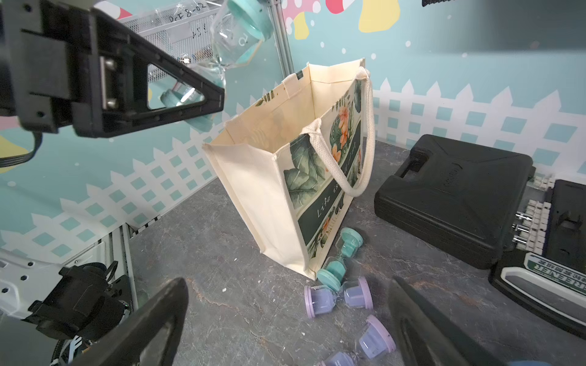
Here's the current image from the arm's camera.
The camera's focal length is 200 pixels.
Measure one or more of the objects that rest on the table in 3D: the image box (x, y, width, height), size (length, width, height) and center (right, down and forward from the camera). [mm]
black plastic tool case: [374, 135, 159, 134], [226, 187, 68], [302, 18, 409] mm

